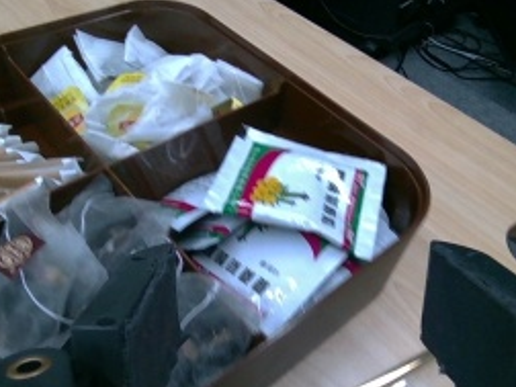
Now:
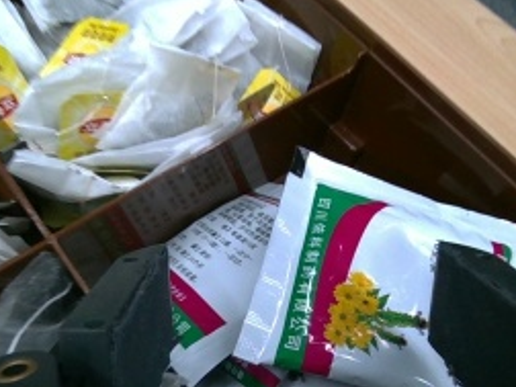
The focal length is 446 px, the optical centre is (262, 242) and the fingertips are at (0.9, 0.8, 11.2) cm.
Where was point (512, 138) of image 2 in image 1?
[405, 142]
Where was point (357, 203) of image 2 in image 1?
[275, 149]
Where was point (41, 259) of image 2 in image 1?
[101, 176]
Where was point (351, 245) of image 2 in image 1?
[268, 165]
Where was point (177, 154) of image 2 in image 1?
[173, 132]
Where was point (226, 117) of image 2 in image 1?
[202, 113]
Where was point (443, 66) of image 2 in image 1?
[359, 105]
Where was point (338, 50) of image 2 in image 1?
[272, 83]
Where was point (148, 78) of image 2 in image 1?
[159, 98]
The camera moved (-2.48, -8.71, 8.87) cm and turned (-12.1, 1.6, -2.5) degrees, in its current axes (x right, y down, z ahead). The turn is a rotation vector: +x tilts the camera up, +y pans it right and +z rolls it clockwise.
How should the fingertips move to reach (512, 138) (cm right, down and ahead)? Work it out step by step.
Same point in image 1: (405, 142)
Lens distortion: small
Without the rotation = (405, 142) rotated by (12.1, -1.6, 2.5) degrees = (408, 45)
Shift in x = 408 - 512 = -104 px
Pixels from centre = 408 - 262 = 146 px
Depth = (focal length * move right - pixels from centre * move ahead) / shift = (446 * (-2.48) - 146 * 8.87) / (-104) = (-1106.08 - 1295.02) / (-104) = -2401.1 / (-104) = 23.1 cm
Right of the camera ~ 13.1 cm
Down from the camera ~ -5.5 cm
Offset = (right, down, depth) - fingertips = (13.1, -5.5, 23.1) - (0.9, 0.8, 11.2) = (12.2, -6.3, 11.9) cm
Between the fingers? no
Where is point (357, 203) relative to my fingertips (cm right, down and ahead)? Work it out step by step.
Same point in image 1: (275, 149)
Lens distortion: small
Without the rotation = (275, 149) rotated by (12.1, -1.6, 2.5) degrees = (269, 45)
Shift in y = 45 - 203 = -158 px
Pixels from centre = 45 - 242 = -197 px
Depth = (focal length * move down - pixels from centre * move ahead) / shift = (446 * (-8.71) - (-197) * 8.87) / (-158) = (-3884.66 - (-1747.39)) / (-158) = -2137.27 / (-158) = 13.5 cm
Right of the camera = (x - centre x) * depth / focal length = (357 - 262) * 13.5 / 446 = 2.9 cm
Down from the camera = (y - centre y) * depth / focal length = (203 - 242) * 13.5 / 446 = -1.2 cm
Offset = (right, down, depth) - fingertips = (2.9, -1.2, 13.5) - (0.9, 0.8, 11.2) = (2.0, -2.0, 2.3) cm
Between the fingers? no
